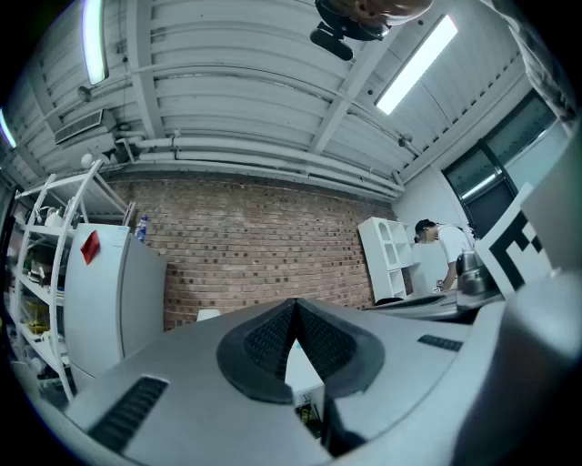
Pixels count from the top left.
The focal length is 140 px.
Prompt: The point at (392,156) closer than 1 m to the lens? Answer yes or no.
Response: No.

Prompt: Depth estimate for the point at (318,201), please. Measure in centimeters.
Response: 174.4 cm or so.

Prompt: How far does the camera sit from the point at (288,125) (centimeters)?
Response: The point at (288,125) sits about 136.3 cm away.

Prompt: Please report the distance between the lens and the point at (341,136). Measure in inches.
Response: Maybe 59.8 in.

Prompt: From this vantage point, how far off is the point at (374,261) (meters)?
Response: Maybe 1.433 m.

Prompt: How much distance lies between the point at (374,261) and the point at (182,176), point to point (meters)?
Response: That's roughly 2.425 m.

